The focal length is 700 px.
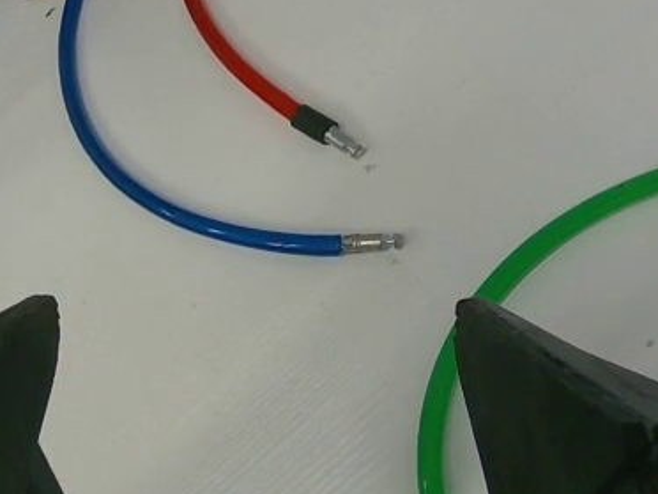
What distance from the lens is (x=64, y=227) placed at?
1.557 ft

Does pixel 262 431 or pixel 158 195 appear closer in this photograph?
pixel 262 431

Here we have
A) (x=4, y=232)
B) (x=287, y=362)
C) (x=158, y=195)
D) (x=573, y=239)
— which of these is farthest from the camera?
(x=4, y=232)

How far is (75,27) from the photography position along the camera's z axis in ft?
1.77

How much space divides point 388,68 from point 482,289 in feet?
0.51

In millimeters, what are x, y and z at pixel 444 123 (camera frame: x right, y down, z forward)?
(66, -72, 409)

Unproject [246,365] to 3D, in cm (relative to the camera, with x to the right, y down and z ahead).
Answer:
(-4.8, 6.8, 39.6)

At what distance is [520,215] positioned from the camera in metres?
0.38

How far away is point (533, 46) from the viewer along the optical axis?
0.41 m

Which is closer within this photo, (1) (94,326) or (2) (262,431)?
(2) (262,431)

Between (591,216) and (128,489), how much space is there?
29.2 cm

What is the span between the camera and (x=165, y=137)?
18.59 inches

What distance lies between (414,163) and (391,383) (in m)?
0.13

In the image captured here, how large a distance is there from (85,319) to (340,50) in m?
0.24

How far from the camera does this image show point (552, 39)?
1.333ft

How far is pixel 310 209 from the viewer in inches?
16.43

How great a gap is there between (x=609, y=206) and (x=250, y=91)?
0.770ft

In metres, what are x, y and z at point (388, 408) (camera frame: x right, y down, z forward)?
(0.030, 0.083, 0.364)

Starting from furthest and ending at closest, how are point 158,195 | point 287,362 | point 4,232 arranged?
point 4,232 → point 158,195 → point 287,362

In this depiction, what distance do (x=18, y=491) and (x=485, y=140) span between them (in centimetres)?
32.8

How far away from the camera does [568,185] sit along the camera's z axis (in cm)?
37.5

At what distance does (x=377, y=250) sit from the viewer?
15.50 inches

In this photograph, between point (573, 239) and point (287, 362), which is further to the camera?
point (287, 362)
